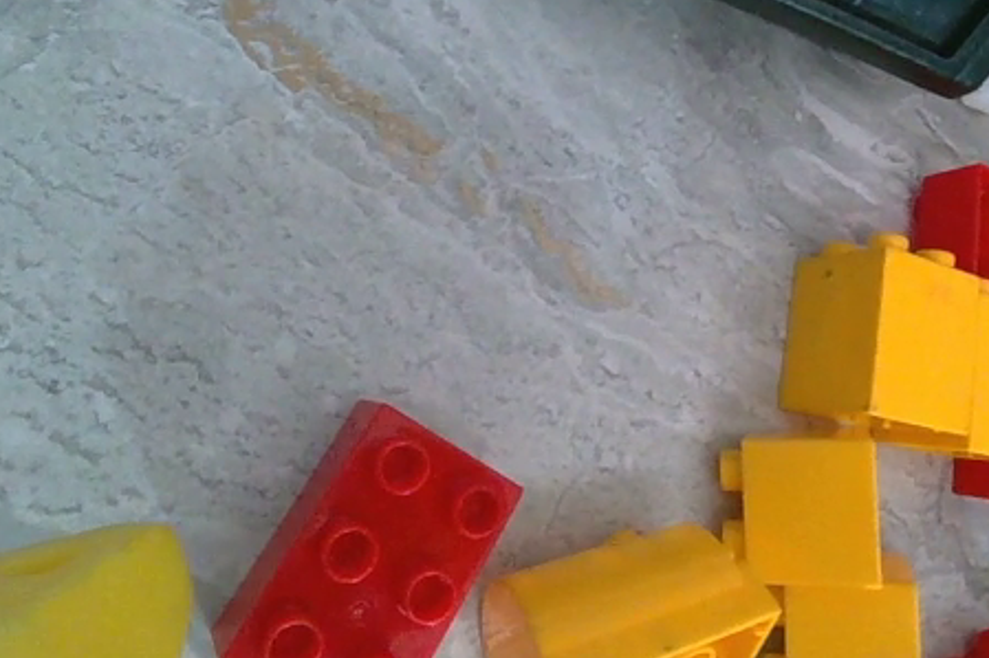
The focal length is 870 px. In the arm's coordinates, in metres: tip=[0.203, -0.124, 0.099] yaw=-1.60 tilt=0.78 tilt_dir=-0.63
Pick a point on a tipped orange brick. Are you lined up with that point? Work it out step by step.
Tipped orange brick: at (628, 641)
Going straight down, the gripper lands at: (428, 507)
Error right in the picture ≈ 0.033 m
Error up in the picture ≈ -0.023 m
Picture right, in the arm's axes = (cos(yaw), sin(yaw)) = (cos(-1.60), sin(-1.60)) = (-0.029, -1.000)
Picture up, in the arm's axes = (-sin(yaw), cos(yaw)) = (1.000, -0.029)
Move = error right × picture right + error up × picture up = 0.033 × (-0.029, -1.000) + (-0.023) × (1.000, -0.029) = (-0.024, -0.032) m
Goal = tip + move = (0.203, -0.124) + (-0.024, -0.032) = (0.179, -0.156) m
Length of the move = √((-0.024)² + (-0.032)²) = 0.040 m
Lined up (within 0.02 m)? 0.040 ≥ 0.02, so no
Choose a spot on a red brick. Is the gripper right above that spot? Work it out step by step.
Red brick: at (371, 564)
Going straight down, the gripper lands at: (428, 507)
Error right in the picture ≈ -0.010 m
Error up in the picture ≈ -0.008 m
Picture right, in the arm's axes = (cos(yaw), sin(yaw)) = (cos(-1.60), sin(-1.60)) = (-0.029, -1.000)
Picture up, in the arm's axes = (-sin(yaw), cos(yaw)) = (1.000, -0.029)
Move = error right × picture right + error up × picture up = -0.010 × (-0.029, -1.000) + (-0.008) × (1.000, -0.029) = (-0.008, 0.010) m
Goal = tip + move = (0.203, -0.124) + (-0.008, 0.010) = (0.195, -0.114) m
Length of the move = √((-0.008)² + 0.010²) = 0.013 m
Lined up (within 0.02 m)? 0.013 < 0.02, so yes
